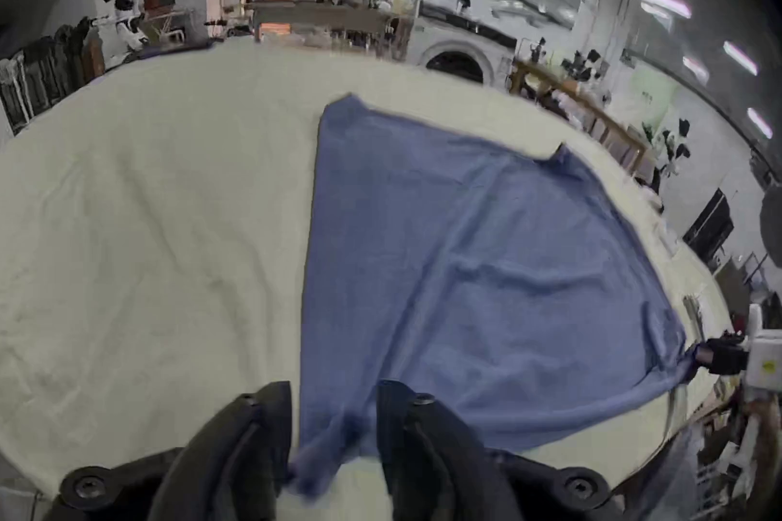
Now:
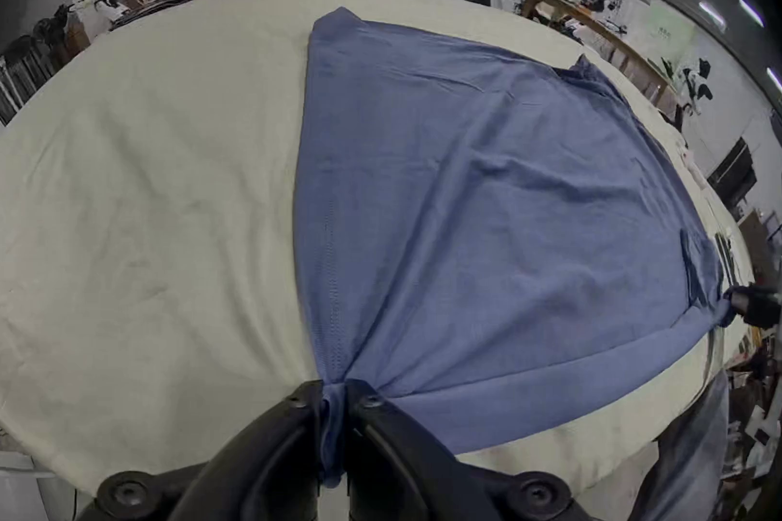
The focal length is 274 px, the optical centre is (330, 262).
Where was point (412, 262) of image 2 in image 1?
[394, 349]
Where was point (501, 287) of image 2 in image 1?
[465, 370]
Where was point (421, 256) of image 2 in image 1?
[401, 344]
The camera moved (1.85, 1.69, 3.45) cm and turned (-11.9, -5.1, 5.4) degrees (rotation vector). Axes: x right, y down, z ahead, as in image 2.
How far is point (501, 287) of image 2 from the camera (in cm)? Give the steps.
Match in image 1: (465, 370)
Lens distortion: too large to triangulate
Depth ≈ 14.7 cm
